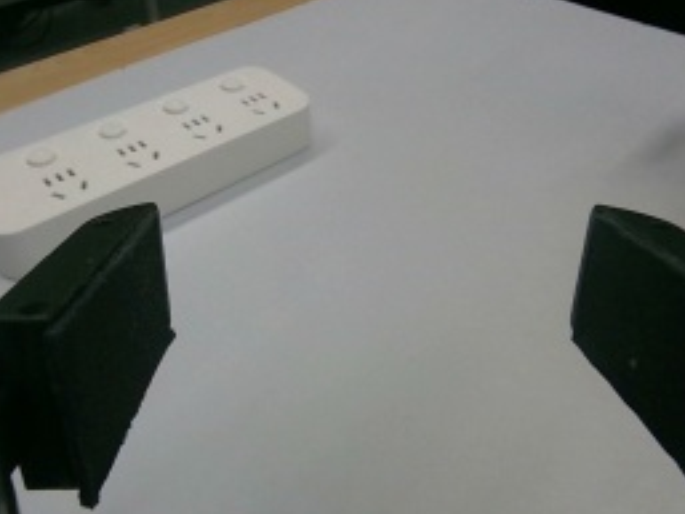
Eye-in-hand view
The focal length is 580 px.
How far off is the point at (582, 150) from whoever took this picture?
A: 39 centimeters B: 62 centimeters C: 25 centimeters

A

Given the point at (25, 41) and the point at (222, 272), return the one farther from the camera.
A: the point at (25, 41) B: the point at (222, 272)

A

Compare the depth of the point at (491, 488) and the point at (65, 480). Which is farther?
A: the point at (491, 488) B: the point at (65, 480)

A

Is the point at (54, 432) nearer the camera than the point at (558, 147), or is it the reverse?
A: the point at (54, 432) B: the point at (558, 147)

A

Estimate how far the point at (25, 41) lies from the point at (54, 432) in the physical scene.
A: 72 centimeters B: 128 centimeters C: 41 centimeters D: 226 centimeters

D

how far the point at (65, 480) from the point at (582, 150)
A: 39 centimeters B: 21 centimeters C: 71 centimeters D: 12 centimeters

A

